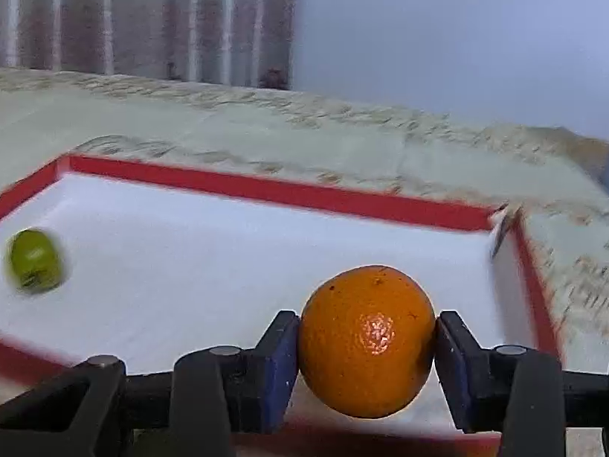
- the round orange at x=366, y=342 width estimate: 3.1 cm
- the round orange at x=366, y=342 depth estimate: 12.1 cm
